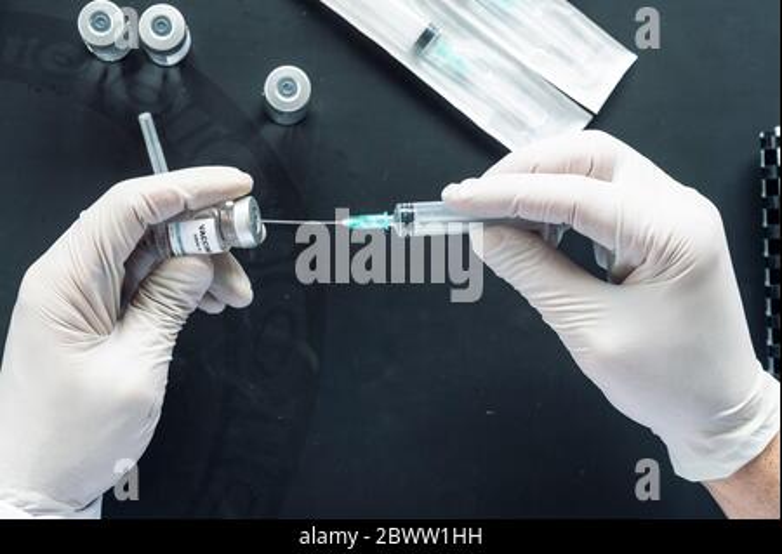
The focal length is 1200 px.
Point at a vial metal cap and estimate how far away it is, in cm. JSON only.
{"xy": [287, 94], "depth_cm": 52.7}
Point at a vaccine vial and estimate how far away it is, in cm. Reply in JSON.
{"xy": [211, 230], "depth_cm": 46.8}
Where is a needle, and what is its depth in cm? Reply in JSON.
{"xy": [298, 223], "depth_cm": 53.4}
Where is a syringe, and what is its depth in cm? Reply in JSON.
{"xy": [437, 221], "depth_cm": 50.0}
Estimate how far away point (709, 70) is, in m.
0.553
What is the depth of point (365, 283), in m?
0.539
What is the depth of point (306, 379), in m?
0.536
